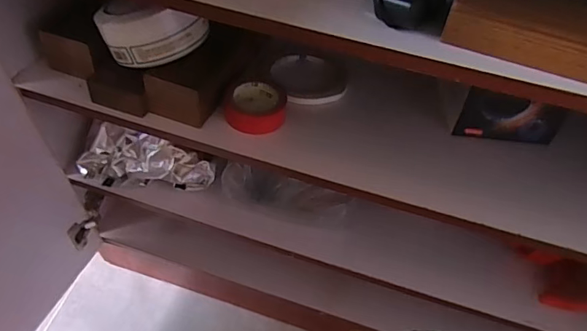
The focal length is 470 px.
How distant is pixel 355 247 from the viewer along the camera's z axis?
1.987ft

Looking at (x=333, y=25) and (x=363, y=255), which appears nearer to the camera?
(x=333, y=25)

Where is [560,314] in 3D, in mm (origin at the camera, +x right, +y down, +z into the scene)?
(312, 173, 544)

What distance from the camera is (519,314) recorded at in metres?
0.564

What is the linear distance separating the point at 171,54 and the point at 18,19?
0.577 ft

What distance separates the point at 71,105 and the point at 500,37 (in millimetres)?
431

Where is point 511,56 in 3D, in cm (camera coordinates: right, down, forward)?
(14.2, -7.1, 30.4)

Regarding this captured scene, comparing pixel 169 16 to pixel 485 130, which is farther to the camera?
pixel 485 130

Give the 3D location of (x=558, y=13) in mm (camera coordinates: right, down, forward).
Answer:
(176, -101, 311)

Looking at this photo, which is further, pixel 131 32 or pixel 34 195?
pixel 34 195

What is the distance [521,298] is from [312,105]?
1.132 ft

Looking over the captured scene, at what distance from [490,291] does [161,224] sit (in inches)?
19.65

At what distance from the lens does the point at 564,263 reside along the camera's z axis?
0.542 m

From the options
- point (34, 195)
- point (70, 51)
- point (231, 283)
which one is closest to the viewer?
point (70, 51)

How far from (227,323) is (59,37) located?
0.499 metres

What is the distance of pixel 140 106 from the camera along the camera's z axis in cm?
47.7

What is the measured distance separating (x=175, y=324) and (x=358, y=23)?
61.5cm

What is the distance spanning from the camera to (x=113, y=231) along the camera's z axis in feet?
2.479

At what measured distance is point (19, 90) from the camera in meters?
0.504

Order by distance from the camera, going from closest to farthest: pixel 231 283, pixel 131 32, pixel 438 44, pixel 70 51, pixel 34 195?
pixel 438 44 < pixel 131 32 < pixel 70 51 < pixel 34 195 < pixel 231 283

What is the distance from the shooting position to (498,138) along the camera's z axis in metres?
0.506

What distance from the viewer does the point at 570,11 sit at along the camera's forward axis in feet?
1.027

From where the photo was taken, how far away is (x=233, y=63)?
50.7 centimetres
